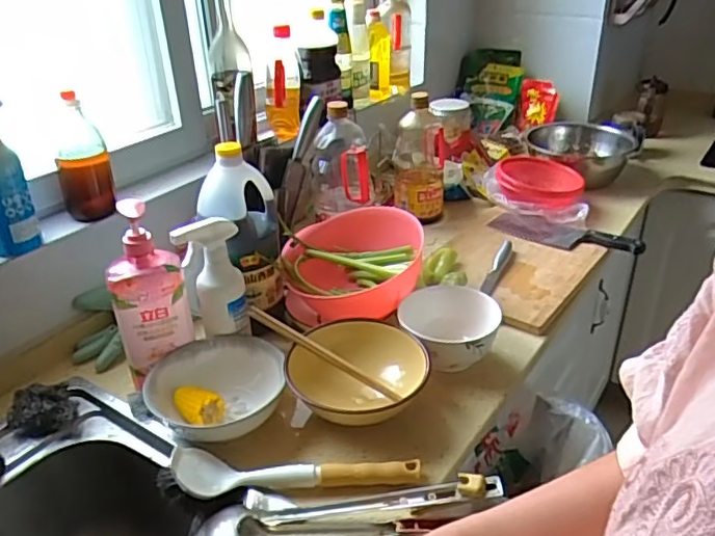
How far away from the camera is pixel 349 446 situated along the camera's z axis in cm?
76.0

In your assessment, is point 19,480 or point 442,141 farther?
point 442,141

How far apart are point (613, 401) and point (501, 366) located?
3.657ft

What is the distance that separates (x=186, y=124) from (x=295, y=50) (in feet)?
0.82

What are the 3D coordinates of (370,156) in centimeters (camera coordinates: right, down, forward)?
(2.7, -23.6, 131.7)

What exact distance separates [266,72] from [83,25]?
316 millimetres

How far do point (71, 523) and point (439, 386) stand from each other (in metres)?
0.48

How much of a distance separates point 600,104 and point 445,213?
1.21m

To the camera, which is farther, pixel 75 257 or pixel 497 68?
pixel 497 68

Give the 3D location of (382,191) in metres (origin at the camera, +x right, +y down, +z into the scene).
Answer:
(0.055, -0.164, 1.338)

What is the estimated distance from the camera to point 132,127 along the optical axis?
986mm

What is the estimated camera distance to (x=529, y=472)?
93.5 centimetres

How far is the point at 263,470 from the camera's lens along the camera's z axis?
0.69 metres

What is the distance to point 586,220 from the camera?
1181mm

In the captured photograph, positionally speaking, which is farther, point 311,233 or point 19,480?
point 311,233

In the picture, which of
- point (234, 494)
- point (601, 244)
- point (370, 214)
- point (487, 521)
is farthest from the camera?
point (601, 244)

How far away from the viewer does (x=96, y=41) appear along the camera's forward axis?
92.0 centimetres

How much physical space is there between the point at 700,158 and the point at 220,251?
1263 mm

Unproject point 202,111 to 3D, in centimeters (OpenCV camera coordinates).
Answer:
(-26.0, -26.2, 104.3)

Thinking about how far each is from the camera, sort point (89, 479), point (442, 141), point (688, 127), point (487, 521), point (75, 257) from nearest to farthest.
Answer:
point (487, 521), point (89, 479), point (75, 257), point (442, 141), point (688, 127)

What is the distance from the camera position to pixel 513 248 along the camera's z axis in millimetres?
1109

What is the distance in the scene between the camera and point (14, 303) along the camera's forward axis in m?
0.85

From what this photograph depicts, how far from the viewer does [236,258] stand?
0.84 meters
